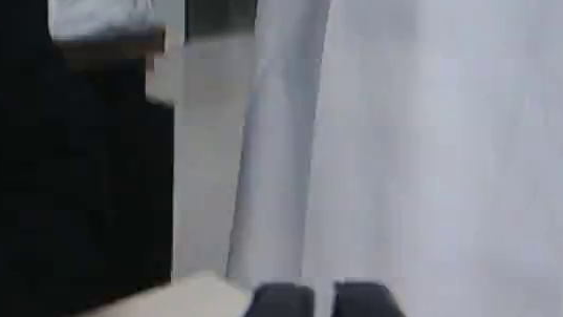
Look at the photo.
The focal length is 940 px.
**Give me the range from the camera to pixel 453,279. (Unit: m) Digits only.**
0.782

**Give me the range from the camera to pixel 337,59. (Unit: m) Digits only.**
0.812

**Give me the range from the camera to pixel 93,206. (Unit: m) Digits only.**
0.778

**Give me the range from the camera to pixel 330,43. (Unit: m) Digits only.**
0.815

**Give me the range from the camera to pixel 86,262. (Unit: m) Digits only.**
0.760

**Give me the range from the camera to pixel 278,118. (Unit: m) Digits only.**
0.903

